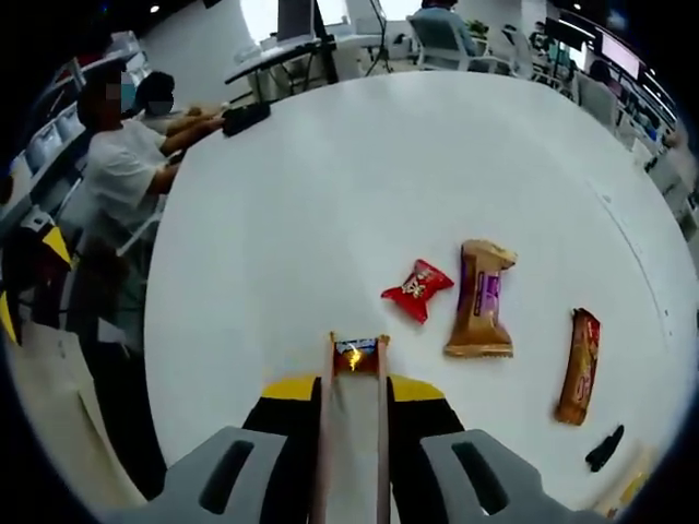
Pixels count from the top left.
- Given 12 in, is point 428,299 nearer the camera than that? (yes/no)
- yes
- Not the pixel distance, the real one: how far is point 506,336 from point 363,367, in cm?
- About 8.7 cm, straight-line.
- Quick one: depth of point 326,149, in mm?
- 242 mm.
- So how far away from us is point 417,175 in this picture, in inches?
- That's 7.8 in.
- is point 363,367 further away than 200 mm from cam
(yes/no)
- no
